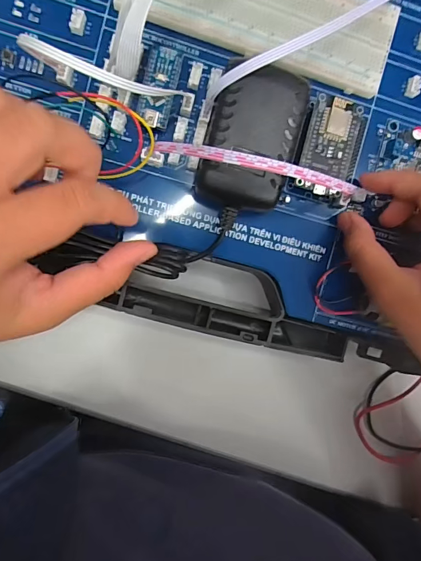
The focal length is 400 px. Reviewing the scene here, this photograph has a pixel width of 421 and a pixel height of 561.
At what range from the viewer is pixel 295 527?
21.6cm

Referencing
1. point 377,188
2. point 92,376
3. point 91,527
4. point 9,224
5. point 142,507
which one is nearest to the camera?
point 9,224

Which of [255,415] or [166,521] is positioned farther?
[255,415]

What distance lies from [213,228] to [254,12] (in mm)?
127

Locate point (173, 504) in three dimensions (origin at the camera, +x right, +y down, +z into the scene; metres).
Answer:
(-0.019, 0.115, 0.206)

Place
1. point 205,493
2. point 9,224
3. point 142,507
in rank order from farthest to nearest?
1. point 205,493
2. point 142,507
3. point 9,224

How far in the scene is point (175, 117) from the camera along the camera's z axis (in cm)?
23.7

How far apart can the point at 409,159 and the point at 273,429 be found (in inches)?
8.51

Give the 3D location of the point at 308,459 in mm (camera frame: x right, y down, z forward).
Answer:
(76, 139, 311)

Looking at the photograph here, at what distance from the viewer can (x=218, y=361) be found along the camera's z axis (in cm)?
29.7

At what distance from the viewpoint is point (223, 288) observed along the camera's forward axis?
0.960ft

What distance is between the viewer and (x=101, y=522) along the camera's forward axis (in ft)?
0.591

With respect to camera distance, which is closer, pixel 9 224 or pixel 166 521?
pixel 9 224

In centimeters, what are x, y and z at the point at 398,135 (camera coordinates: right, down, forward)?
(12.2, -9.4, 25.9)

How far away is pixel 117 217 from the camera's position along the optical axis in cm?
17.7

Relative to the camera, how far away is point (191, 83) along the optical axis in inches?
9.32

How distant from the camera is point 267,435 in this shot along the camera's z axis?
30.9 cm

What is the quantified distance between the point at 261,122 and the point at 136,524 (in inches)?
8.25

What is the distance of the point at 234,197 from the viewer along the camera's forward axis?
230 mm

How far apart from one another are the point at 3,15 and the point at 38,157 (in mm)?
144

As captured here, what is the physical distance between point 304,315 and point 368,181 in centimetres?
9.3

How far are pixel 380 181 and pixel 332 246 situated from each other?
0.159 feet

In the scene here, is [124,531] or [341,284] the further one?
[341,284]
